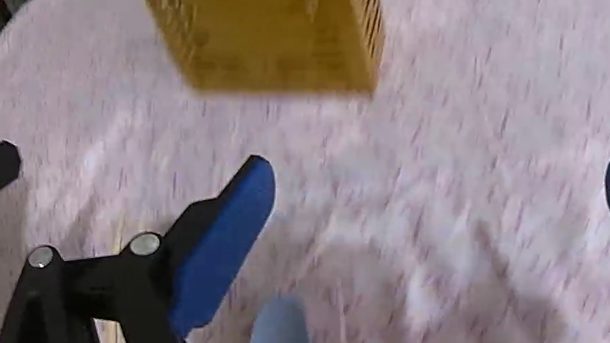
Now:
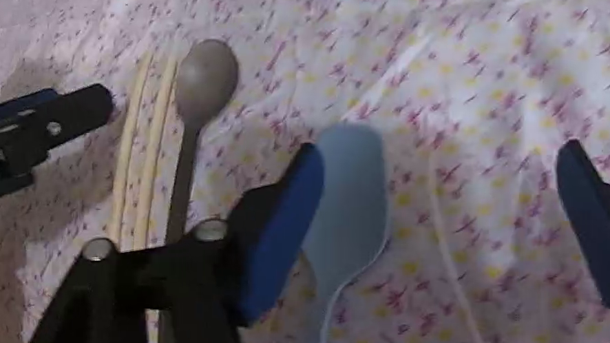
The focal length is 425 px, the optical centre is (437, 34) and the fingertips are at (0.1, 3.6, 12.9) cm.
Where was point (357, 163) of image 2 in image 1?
[288, 326]
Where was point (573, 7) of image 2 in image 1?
[454, 200]
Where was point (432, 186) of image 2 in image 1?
[343, 341]
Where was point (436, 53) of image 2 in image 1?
[344, 239]
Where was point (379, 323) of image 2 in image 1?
out of view
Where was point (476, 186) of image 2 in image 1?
[374, 341]
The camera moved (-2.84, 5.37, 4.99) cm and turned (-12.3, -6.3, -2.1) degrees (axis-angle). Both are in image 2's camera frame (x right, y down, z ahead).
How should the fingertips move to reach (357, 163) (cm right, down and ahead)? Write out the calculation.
Match in image 1: (288, 326)
Lens distortion: too large to triangulate
Estimated depth ≈ 14.1 cm
Right of the camera ≈ -2.8 cm
Down from the camera ≈ 4.5 cm
Offset = (right, down, depth) - fingertips = (-2.8, 4.5, 14.1) - (0.1, 3.6, 12.9) = (-2.9, 0.9, 1.2) cm
Between the fingers? maybe
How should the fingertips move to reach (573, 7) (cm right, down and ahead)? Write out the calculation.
Match in image 1: (454, 200)
Lens distortion: too large to triangulate
Estimated depth ≈ 18.3 cm
Right of the camera ≈ 6.1 cm
Down from the camera ≈ -1.2 cm
Offset = (right, down, depth) - fingertips = (6.1, -1.2, 18.3) - (0.1, 3.6, 12.9) = (6.0, -4.8, 5.4) cm
Between the fingers? no
